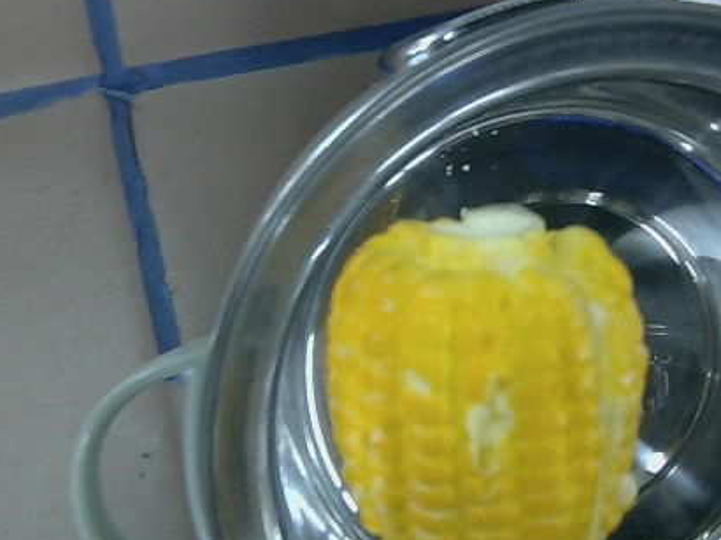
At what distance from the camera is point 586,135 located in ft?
0.969

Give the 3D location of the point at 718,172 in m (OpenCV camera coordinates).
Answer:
(0.130, -0.036, 0.290)

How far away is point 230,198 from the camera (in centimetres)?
34.7

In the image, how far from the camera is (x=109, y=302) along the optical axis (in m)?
0.353

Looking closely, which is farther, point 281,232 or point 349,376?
point 281,232

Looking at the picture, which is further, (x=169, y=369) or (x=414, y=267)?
(x=169, y=369)

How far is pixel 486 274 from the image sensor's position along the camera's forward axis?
0.126m

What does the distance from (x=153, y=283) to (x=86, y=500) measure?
5.09 inches

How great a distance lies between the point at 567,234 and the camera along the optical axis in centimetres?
13.6

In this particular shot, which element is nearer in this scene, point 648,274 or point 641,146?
point 641,146

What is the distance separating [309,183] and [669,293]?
0.584 feet

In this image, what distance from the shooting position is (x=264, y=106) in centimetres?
34.1

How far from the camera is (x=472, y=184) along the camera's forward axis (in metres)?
0.309

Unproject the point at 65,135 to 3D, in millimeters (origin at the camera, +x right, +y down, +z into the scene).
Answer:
(-118, -54, 341)

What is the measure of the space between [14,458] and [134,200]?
123mm

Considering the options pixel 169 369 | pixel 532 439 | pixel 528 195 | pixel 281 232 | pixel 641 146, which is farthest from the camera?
pixel 528 195

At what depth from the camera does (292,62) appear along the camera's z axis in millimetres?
337

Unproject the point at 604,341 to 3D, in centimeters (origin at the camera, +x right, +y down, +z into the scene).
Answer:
(3.7, 1.1, 12.4)

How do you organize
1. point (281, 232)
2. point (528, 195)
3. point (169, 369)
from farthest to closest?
point (528, 195), point (169, 369), point (281, 232)

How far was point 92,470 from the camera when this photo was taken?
23.8 cm

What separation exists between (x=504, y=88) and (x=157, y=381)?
13.0 centimetres

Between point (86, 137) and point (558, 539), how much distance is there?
0.906 feet
